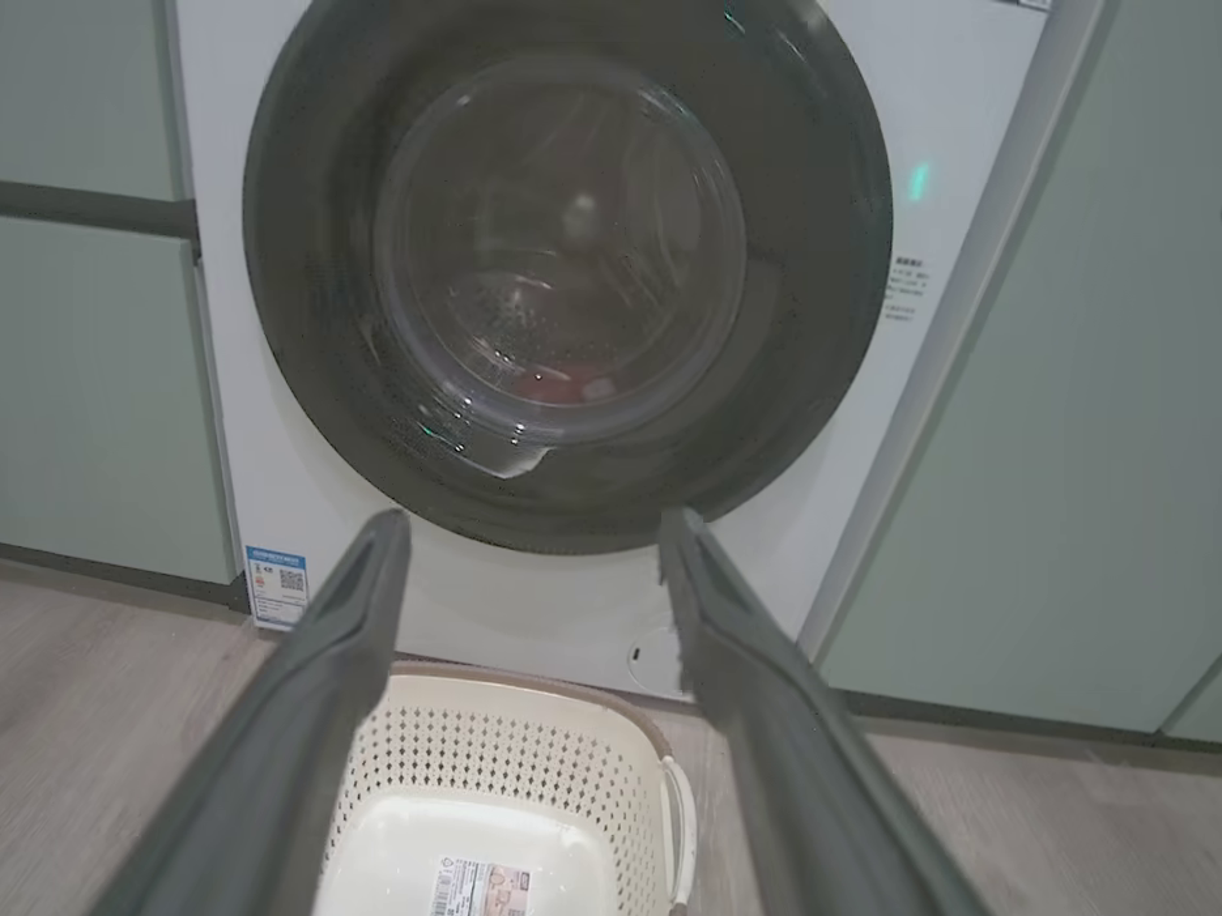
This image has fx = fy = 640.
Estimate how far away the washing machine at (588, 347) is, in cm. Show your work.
True size ≈ 60.4 cm
Edges: (209, 347), (918, 347)
Size in the image = 918 - 209 = 709 px
Depth = focal length × true size / size in the image = 640 × 60.4 / 709 = 54.5 cm
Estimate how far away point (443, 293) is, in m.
0.55
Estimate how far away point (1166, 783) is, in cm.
74.0
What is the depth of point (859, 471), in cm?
55.7
